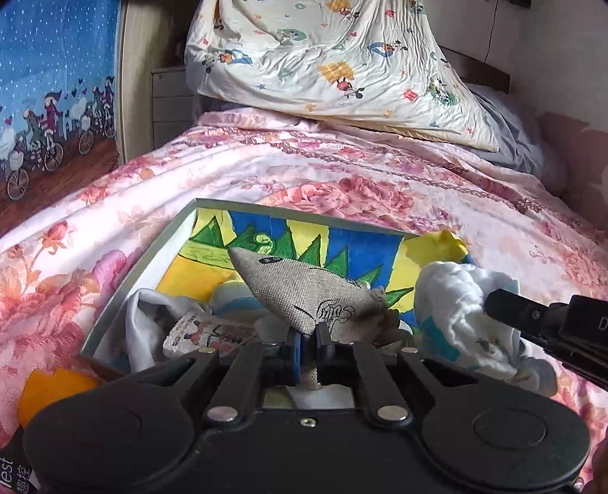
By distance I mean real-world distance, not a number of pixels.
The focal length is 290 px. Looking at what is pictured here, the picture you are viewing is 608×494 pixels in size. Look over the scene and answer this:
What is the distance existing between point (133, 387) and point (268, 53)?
1.19 metres

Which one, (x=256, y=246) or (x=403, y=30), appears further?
(x=403, y=30)

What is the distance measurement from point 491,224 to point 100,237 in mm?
718

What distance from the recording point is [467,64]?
1284 mm

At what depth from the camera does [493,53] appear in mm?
1213

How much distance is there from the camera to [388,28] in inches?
39.37

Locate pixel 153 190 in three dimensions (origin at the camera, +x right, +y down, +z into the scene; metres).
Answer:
(-0.253, -0.097, 0.431)

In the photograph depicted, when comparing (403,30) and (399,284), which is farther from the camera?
(403,30)

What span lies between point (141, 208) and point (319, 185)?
33.0cm

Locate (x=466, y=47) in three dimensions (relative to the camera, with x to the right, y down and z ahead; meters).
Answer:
(0.993, -1.250, 1.245)

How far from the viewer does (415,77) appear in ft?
3.04

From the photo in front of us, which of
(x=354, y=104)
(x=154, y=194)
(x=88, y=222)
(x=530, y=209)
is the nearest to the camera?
(x=88, y=222)

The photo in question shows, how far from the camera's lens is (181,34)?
1206mm

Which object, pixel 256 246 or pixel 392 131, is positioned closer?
pixel 256 246

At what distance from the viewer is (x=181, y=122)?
130.6 cm

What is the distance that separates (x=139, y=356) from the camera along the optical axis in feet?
0.51

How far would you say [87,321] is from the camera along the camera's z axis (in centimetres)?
21.9

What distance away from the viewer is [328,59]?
3.019ft

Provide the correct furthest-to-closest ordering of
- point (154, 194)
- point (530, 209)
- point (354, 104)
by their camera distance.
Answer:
1. point (354, 104)
2. point (530, 209)
3. point (154, 194)

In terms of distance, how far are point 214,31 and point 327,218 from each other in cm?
108.9

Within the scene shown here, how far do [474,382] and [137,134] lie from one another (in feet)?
5.29

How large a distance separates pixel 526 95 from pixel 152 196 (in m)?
1.94

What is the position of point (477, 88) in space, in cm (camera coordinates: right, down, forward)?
(86.0, -80.3, 108.8)
